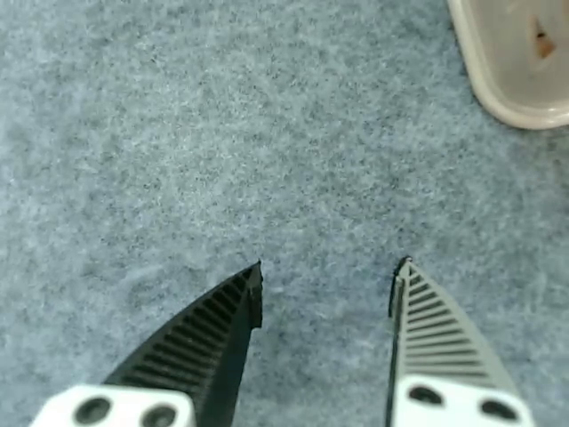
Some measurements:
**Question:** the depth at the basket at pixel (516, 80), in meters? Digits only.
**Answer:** 0.12

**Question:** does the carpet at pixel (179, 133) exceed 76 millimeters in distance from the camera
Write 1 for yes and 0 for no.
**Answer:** 1

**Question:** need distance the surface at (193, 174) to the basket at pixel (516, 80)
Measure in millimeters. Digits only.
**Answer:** 102

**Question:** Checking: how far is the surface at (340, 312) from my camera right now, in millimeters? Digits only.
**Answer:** 123

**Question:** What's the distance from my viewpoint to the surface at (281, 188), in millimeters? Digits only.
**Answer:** 131

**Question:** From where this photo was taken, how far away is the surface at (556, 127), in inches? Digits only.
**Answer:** 5

